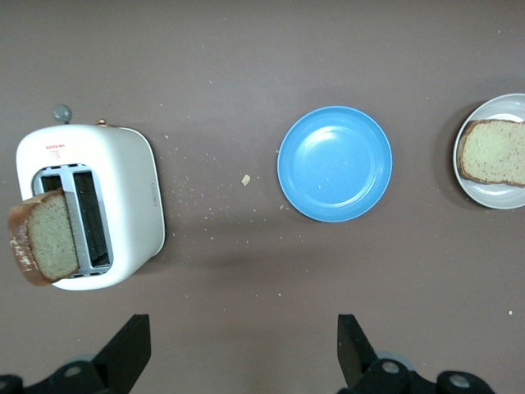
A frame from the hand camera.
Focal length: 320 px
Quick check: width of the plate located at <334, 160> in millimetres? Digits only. 197
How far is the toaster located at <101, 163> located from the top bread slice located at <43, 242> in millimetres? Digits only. 113
